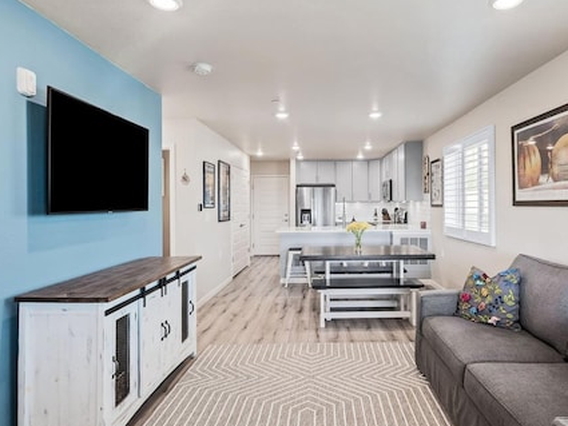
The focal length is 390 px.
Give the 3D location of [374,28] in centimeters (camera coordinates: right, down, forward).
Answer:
(56, -113, 228)

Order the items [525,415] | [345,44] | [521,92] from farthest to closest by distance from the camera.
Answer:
1. [521,92]
2. [345,44]
3. [525,415]

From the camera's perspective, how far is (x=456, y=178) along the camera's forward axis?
4853 mm

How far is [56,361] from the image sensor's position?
2200mm

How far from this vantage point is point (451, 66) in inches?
114

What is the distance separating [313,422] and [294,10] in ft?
7.90

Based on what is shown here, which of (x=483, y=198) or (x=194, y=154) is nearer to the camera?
(x=483, y=198)

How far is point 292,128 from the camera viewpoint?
540cm

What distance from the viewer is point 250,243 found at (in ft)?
30.3

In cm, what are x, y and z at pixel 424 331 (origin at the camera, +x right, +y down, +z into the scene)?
(103, 87, 278)

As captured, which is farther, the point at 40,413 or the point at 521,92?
the point at 521,92

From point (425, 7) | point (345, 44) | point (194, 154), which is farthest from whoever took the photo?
point (194, 154)

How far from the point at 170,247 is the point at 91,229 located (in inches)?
94.1

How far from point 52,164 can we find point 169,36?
1047 millimetres

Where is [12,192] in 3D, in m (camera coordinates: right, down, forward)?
(-1.39, -0.11, 2.18)

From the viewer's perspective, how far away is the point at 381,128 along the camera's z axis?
5355 mm

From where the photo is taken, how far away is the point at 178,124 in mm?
5013

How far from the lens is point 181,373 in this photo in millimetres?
3204

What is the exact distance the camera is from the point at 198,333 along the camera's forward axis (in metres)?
4.19

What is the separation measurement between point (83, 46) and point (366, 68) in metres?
2.01

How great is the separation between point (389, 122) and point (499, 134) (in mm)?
1534

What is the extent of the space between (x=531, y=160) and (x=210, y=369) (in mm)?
3163

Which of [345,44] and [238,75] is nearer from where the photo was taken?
[345,44]
